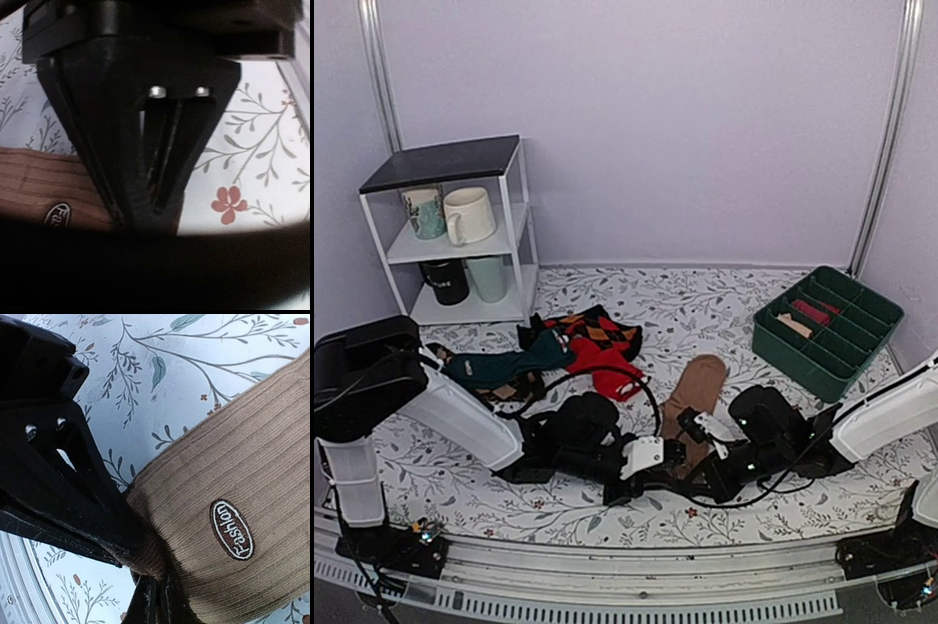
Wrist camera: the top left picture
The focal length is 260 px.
To bring the tool in line with the small oval label near [58, 213], nudge it left.
